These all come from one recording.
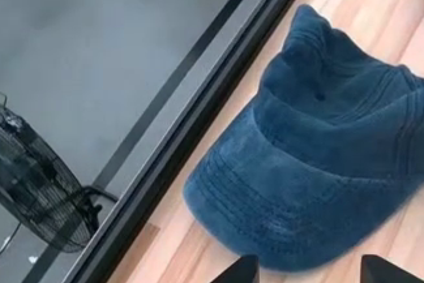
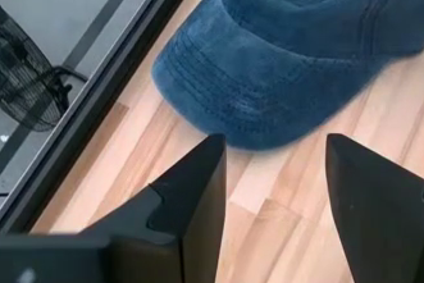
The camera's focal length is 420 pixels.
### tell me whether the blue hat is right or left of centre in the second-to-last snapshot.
right

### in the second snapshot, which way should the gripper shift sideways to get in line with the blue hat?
right

